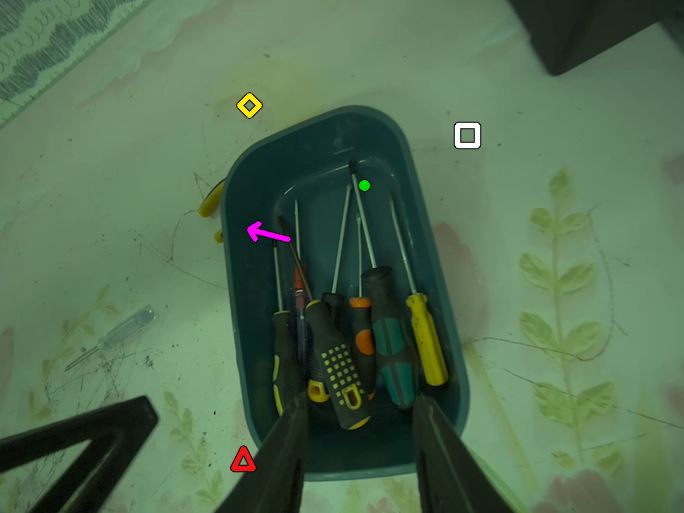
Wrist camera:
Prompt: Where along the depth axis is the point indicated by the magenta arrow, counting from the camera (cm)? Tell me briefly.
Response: 27.7 cm or so.

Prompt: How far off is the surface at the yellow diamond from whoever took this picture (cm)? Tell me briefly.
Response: Close to 33.6 cm.

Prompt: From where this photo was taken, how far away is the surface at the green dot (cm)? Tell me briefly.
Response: 27.7 cm, roughly.

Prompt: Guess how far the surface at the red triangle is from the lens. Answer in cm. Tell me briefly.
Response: Looks like 28.7 cm.

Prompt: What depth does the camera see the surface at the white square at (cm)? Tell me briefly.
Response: It's roughly 25.5 cm from the lens.

